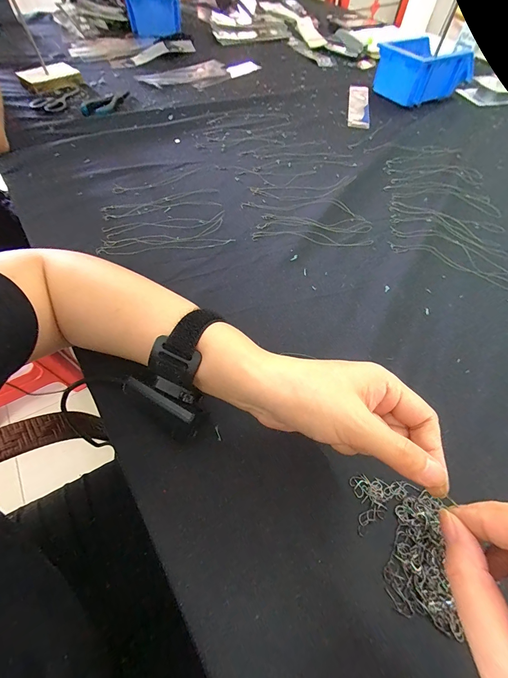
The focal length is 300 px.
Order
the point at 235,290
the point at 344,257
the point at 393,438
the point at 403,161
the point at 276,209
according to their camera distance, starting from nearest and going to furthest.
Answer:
the point at 393,438 → the point at 235,290 → the point at 344,257 → the point at 276,209 → the point at 403,161

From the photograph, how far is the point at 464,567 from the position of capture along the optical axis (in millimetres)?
143

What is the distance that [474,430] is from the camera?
27.5cm

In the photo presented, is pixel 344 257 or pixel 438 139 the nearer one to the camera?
pixel 344 257

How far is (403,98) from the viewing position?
2.021 feet

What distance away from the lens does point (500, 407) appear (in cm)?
28.7

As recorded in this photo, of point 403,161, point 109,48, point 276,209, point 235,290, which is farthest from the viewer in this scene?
point 109,48

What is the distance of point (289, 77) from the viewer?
2.223ft

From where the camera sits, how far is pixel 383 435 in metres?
0.174

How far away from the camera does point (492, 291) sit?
1.187 feet

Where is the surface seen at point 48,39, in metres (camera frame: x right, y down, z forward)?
(-0.503, -0.734, 0.739)

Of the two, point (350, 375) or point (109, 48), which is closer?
point (350, 375)

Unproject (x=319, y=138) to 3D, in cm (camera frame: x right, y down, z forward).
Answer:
(11.8, -36.1, 54.2)

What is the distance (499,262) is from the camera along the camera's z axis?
391 millimetres

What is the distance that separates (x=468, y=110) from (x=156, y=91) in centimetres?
66.1

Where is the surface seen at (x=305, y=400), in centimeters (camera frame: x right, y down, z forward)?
(3.1, 3.7, 18.0)

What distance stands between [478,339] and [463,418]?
3.79 inches

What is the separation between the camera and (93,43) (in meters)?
0.721

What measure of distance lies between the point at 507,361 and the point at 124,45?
1072 mm

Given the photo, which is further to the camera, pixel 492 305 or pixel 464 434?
pixel 492 305

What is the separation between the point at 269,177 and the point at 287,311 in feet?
0.874

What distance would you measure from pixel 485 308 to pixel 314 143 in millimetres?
398

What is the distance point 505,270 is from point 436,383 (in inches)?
8.24
